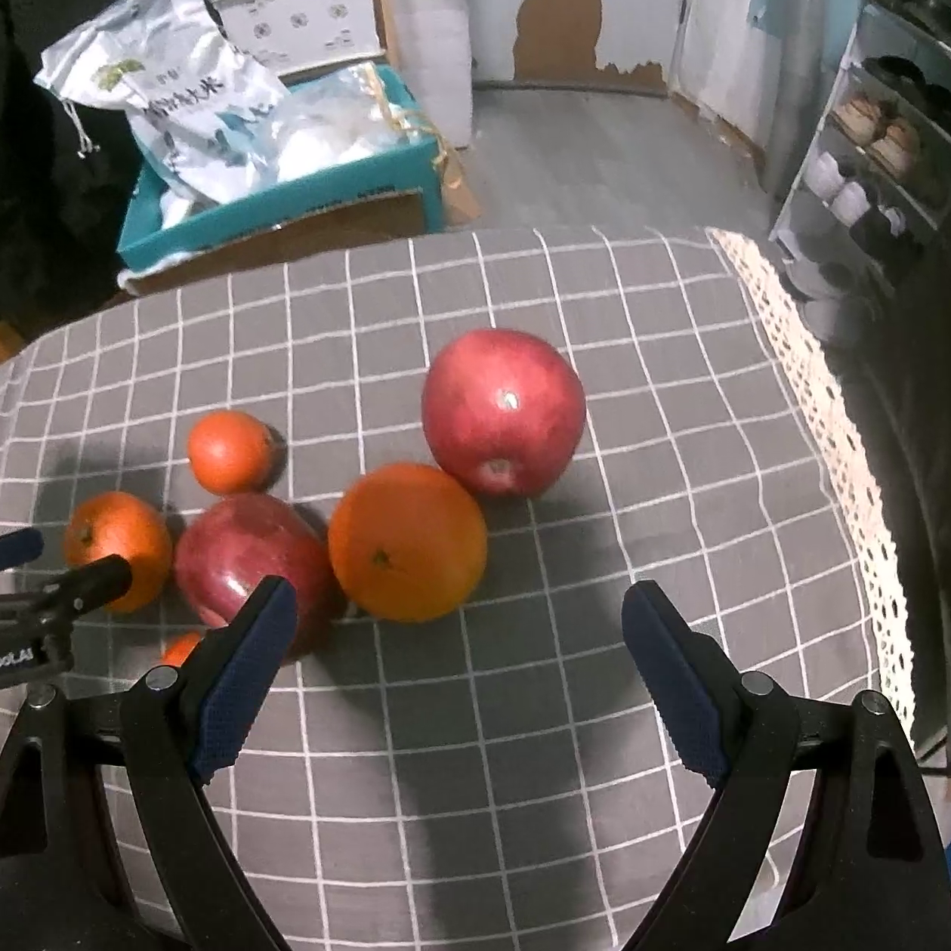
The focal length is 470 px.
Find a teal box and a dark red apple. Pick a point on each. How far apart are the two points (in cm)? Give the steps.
Teal box: pixel (399, 169), depth ≈ 38.9 cm
Dark red apple: pixel (504, 405), depth ≈ 17.1 cm
Offset across the image ≈ 27.5 cm
Depth offset = 38.9 − 17.1 = 21.8 cm
Total distance = √(offset across the image² + depth offset²) = √(27.5² + 21.8²) = 35.1 cm
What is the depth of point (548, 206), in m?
0.856
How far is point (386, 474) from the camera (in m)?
0.182
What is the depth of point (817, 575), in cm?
17.9
